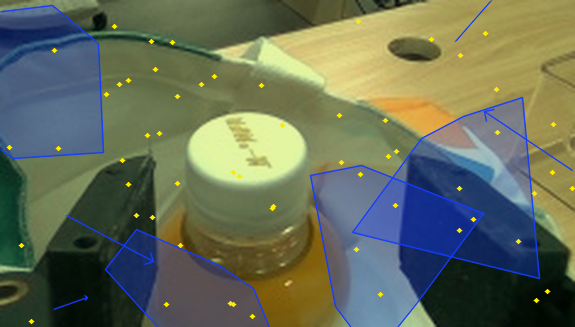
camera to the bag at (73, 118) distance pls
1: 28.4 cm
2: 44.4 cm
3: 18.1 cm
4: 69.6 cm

3

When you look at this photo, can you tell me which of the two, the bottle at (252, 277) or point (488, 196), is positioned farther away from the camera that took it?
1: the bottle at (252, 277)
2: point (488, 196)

1

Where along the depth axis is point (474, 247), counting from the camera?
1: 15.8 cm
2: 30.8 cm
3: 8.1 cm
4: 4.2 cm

3

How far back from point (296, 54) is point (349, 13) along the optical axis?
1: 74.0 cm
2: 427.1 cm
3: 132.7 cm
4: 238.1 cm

3

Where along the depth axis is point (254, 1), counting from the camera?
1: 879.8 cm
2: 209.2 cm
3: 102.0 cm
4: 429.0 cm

2

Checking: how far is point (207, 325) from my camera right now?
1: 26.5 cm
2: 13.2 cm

2

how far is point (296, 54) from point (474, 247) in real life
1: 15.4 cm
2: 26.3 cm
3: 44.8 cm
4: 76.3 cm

3

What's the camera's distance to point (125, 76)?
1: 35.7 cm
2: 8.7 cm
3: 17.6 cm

3

